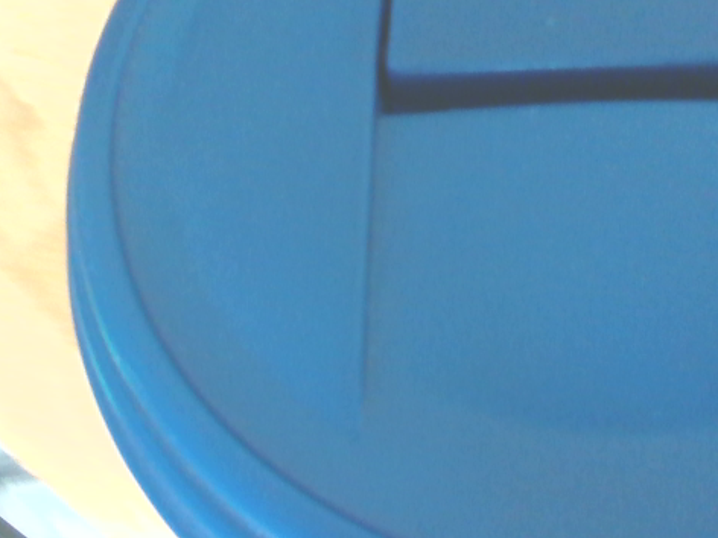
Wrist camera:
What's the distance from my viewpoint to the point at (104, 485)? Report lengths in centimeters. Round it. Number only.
38

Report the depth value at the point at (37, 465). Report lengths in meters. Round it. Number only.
0.37

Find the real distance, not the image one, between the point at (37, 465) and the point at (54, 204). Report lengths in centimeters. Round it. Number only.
11

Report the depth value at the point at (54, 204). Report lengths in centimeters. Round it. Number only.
35

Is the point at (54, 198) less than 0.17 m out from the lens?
No

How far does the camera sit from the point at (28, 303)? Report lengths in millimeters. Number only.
359

